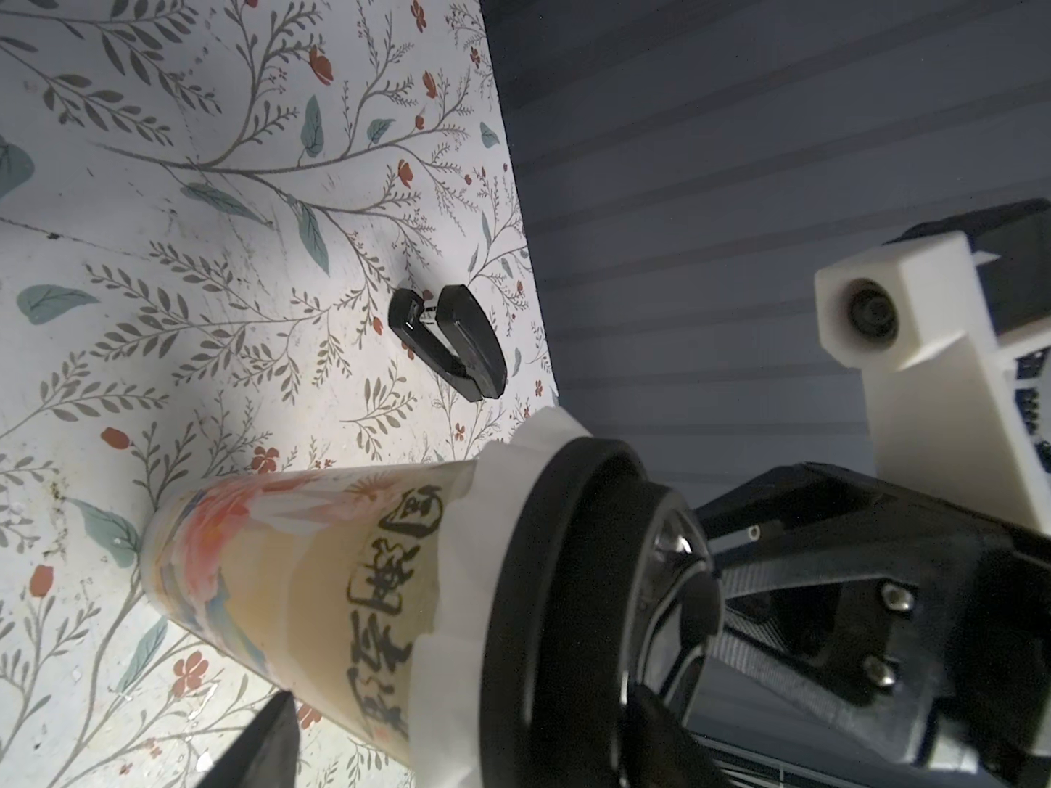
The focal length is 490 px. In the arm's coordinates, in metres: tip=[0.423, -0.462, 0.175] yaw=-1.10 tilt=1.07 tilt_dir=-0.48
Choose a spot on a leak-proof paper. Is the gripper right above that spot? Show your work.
Leak-proof paper: at (442, 717)
Where the gripper would land: (387, 690)
Error right in the image ≈ -0.011 m, after correcting for the viewing angle (in raw pixels, the point is right of the landing spot)
Error up in the image ≈ 0.005 m, after correcting for the viewing angle (in raw pixels, the point is below the landing spot)
Image right, in the arm's axes = (cos(yaw), sin(yaw)) = (cos(-1.10), sin(-1.10)) = (0.454, -0.891)
Image up, in the arm's axes = (-sin(yaw), cos(yaw)) = (0.891, 0.454)
Move = error right × image right + error up × image up = -0.011 × (0.454, -0.891) + 0.005 × (0.891, 0.454) = (-0.001, 0.012) m
Goal = tip + move = (0.423, -0.462) + (-0.001, 0.012) = (0.422, -0.450) m
Distance to move = √((-0.001)² + 0.012²) = 0.012 m
Lined up (within 0.02 m)? 0.012 < 0.02, so yes
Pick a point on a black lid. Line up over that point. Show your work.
Black lid: at (558, 640)
Where the gripper would land: (387, 690)
Error right in the image ≈ -0.003 m
Error up in the image ≈ 0.017 m
Image right, in the arm's axes = (cos(yaw), sin(yaw)) = (cos(-1.10), sin(-1.10)) = (0.454, -0.891)
Image up, in the arm's axes = (-sin(yaw), cos(yaw)) = (0.891, 0.454)
Move = error right × image right + error up × image up = -0.003 × (0.454, -0.891) + 0.017 × (0.891, 0.454) = (0.014, 0.010) m
Goal = tip + move = (0.423, -0.462) + (0.014, 0.010) = (0.437, -0.452) m
Distance to move = √(0.014² + 0.010²) = 0.017 m
Lined up before moving (within 0.02 m)? 0.017 < 0.02, so yes
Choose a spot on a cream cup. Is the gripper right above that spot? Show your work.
Cream cup: at (288, 572)
Where the gripper would land: (387, 690)
Error right in the image ≈ -0.001 m
Error up in the image ≈ 0.020 m
Image right, in the arm's axes = (cos(yaw), sin(yaw)) = (cos(-1.10), sin(-1.10)) = (0.454, -0.891)
Image up, in the arm's axes = (-sin(yaw), cos(yaw)) = (0.891, 0.454)
Move = error right × image right + error up × image up = -0.001 × (0.454, -0.891) + 0.020 × (0.891, 0.454) = (0.017, 0.010) m
Goal = tip + move = (0.423, -0.462) + (0.017, 0.010) = (0.440, -0.452) m
Distance to move = √(0.017² + 0.010²) = 0.01972 m
Lined up (within 0.02 m)? 0.01972 < 0.02, so yes
